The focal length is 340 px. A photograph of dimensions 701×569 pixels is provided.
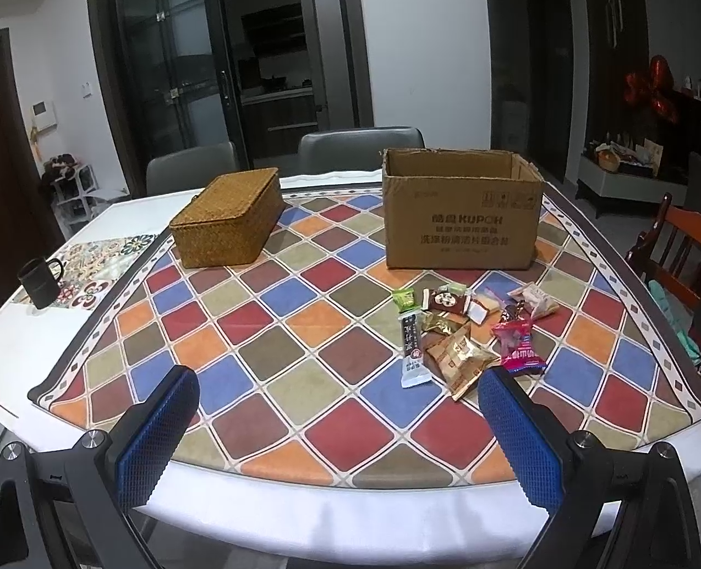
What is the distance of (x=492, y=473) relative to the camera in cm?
25.9

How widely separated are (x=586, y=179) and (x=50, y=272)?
3.075 meters

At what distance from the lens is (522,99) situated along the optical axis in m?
2.993

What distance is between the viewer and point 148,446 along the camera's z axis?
70 mm

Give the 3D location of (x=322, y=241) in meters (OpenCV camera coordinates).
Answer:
(-0.051, -0.079, 0.619)

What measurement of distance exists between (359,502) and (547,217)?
644 mm

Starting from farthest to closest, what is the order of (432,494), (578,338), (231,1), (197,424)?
(231,1) → (578,338) → (197,424) → (432,494)

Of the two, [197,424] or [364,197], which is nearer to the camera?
[197,424]

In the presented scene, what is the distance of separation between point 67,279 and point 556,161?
140.26 inches

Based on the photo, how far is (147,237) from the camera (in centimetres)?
73.3

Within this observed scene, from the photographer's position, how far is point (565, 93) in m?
2.196

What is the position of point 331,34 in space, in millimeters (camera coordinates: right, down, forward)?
(-84, -1257, 1363)

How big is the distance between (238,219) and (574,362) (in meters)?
0.538

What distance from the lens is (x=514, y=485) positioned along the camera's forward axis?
0.801 ft

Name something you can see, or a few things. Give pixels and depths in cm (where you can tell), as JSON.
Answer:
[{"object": "black mug", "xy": [40, 281]}, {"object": "open cardboard box", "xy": [461, 209], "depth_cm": 44.4}, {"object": "closed woven basket", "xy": [228, 217], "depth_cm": 52.8}]

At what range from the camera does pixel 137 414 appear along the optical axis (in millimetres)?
74

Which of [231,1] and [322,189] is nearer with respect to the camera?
[322,189]

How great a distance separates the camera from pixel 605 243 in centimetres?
52.4
